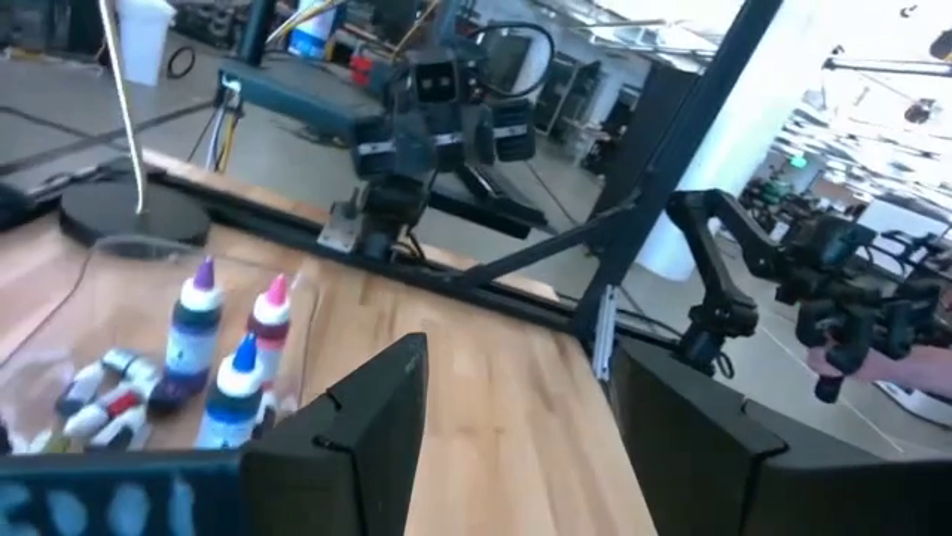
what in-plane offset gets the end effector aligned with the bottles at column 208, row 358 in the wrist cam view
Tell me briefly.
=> It needs 24 cm to the left and 15 cm down.
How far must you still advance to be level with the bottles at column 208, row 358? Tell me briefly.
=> The bottles at column 208, row 358: 26 cm.
